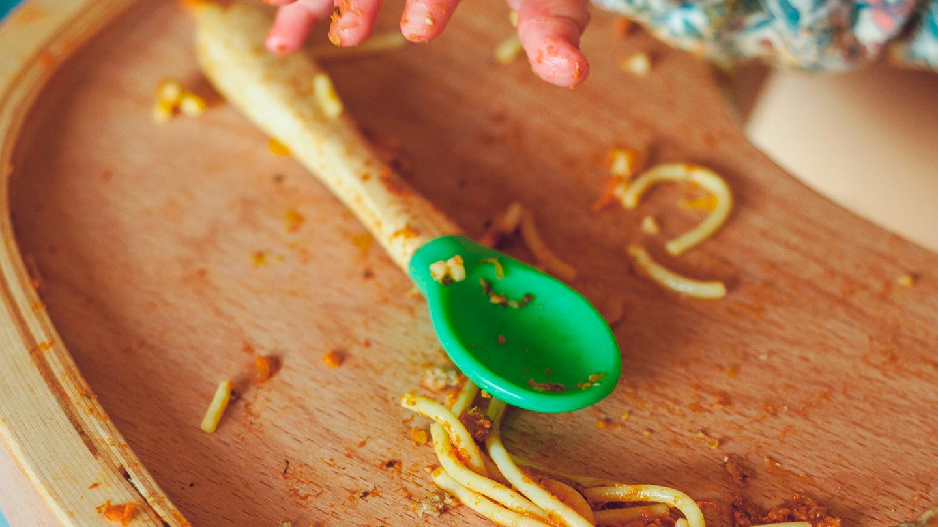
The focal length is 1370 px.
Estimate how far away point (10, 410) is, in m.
0.278
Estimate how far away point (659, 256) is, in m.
0.319
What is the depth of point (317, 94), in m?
0.337
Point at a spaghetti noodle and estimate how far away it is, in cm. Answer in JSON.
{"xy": [683, 176], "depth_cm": 33.4}
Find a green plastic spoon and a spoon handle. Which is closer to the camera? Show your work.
Green plastic spoon: at (463, 311), depth: about 29.3 cm
Spoon handle: at (313, 129), depth: about 32.9 cm
Comparison: 29.3 < 32.9
Closer: green plastic spoon
